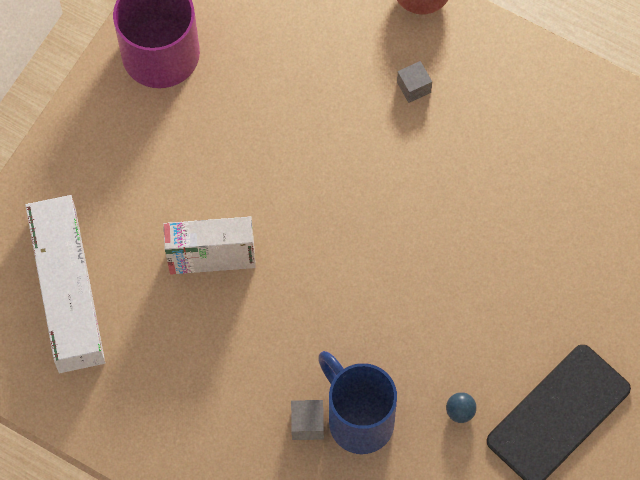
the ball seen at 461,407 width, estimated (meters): 0.03
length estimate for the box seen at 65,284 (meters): 0.18
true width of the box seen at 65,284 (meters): 0.05
